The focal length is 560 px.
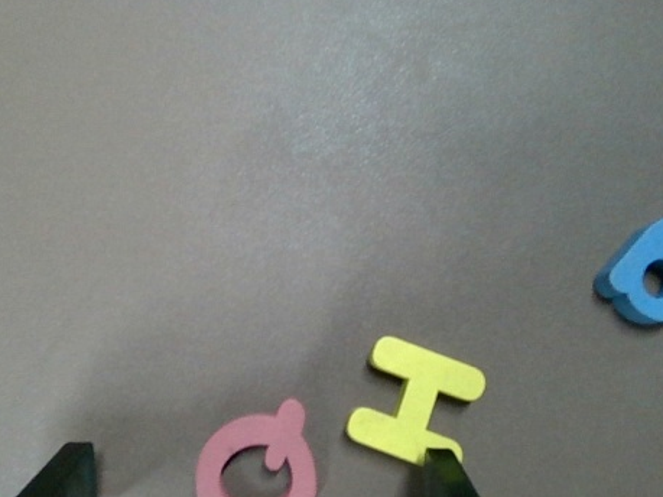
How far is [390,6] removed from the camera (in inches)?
7.14

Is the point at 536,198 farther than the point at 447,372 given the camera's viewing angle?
Yes

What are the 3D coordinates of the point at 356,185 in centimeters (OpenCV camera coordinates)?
(0.7, -1.9, 16.9)

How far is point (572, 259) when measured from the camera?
0.558 ft

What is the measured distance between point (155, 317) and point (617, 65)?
0.163m

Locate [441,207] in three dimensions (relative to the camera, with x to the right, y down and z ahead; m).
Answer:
(0.032, -0.012, 0.170)

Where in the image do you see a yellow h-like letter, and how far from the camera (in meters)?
(416, 400), 0.150 meters

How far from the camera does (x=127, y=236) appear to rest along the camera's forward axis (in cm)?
16.0

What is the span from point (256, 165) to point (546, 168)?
8.8cm

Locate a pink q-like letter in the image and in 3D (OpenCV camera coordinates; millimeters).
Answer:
(254, 474), at (-21, 62, 150)

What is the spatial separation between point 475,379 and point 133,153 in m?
0.118

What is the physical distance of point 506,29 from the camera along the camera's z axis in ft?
0.601

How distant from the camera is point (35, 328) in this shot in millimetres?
153

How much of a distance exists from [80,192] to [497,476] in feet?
0.473

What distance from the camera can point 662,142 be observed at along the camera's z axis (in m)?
0.180

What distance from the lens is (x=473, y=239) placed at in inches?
6.64

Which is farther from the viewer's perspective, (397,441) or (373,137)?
(373,137)

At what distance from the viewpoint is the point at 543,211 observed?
172mm

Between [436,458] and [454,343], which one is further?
[454,343]
